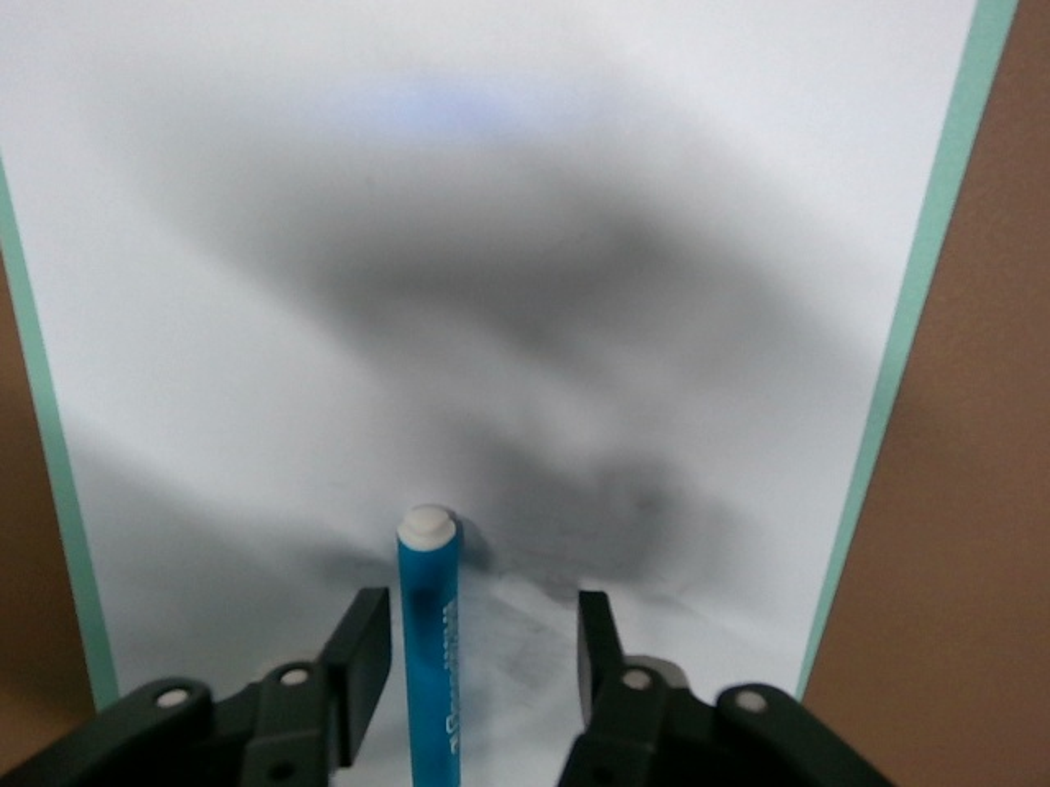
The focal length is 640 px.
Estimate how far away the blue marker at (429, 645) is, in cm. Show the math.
Actual size ≈ 1.5 cm
Edges: (404, 645), (458, 645)
Size in pixels = 458 − 404 = 54 px
Depth = focal length × actual size / size in pixels = 640 × 1.5 / 54 = 17.8 cm
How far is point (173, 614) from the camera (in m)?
0.191
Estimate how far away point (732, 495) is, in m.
0.169
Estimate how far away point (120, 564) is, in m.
0.186
